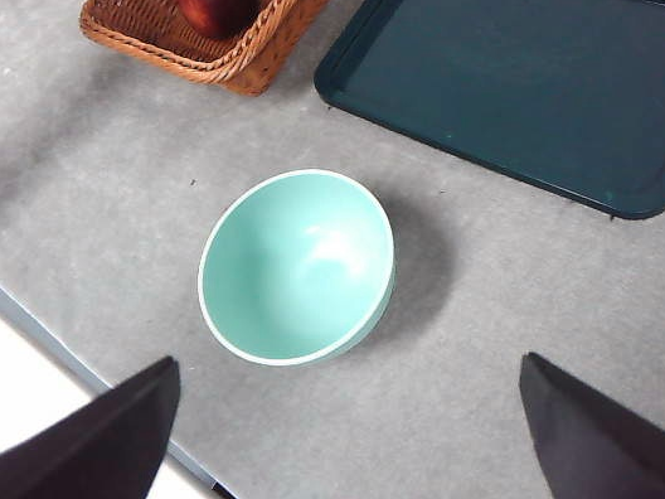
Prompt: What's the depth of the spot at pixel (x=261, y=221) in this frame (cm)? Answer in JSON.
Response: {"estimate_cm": 37.9}

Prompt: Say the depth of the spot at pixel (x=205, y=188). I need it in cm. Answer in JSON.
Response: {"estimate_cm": 44.2}

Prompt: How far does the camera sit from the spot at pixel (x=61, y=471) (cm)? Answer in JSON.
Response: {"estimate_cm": 8.3}

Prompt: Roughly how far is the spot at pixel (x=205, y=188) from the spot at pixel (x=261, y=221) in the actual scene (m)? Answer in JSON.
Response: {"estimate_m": 0.086}

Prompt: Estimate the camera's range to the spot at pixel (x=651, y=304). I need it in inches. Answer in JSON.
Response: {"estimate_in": 11.9}

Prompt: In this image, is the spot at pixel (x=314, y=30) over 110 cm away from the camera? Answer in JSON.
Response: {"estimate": false}

